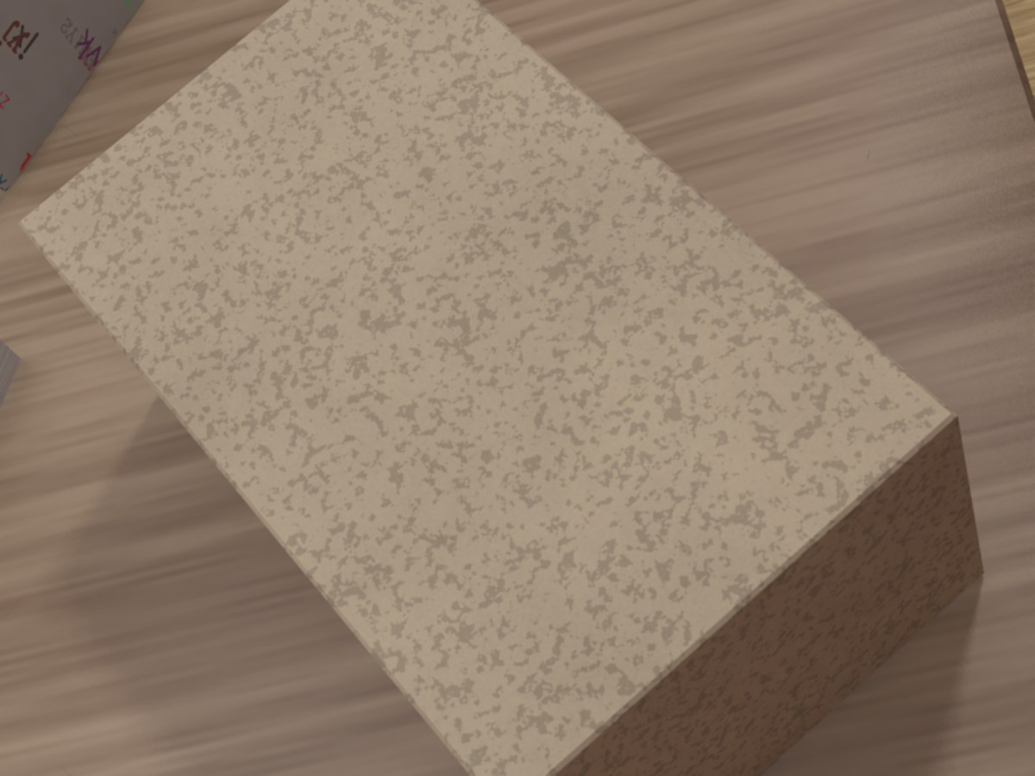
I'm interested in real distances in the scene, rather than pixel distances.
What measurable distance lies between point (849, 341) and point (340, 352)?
101mm

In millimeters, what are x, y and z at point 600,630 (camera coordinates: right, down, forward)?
(15, 43, 341)

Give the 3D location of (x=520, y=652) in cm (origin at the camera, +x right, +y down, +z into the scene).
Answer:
(0.1, 4.7, 34.3)

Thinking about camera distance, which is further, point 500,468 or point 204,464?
point 204,464

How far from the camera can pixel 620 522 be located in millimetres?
350

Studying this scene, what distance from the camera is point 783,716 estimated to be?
1.265 feet

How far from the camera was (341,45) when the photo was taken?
42.0 centimetres

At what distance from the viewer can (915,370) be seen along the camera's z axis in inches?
17.08

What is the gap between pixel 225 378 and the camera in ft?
1.273

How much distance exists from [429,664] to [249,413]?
0.225ft

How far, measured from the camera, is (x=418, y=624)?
0.351 metres

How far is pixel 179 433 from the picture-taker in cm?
48.1

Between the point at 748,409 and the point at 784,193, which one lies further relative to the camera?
the point at 784,193

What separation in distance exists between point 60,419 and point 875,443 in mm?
235

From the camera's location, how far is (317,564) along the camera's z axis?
36.3cm

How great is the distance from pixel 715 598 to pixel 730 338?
5.2 cm

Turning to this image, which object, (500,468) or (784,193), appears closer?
(500,468)

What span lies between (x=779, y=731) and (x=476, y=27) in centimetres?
16.1

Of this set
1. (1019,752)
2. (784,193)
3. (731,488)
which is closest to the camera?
(731,488)

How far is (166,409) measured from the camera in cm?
48.5

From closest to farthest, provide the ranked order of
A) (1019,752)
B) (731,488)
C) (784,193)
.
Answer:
1. (731,488)
2. (1019,752)
3. (784,193)

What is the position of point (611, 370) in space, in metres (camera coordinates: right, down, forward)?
(0.018, -0.003, 0.365)

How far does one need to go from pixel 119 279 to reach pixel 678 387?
126mm
